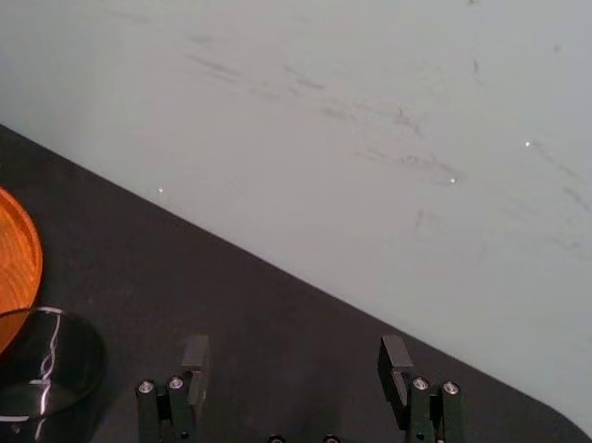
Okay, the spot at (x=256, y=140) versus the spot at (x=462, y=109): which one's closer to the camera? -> the spot at (x=462, y=109)
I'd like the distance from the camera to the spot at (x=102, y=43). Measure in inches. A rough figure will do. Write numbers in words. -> sixteen inches
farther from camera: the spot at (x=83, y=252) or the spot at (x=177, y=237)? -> the spot at (x=177, y=237)
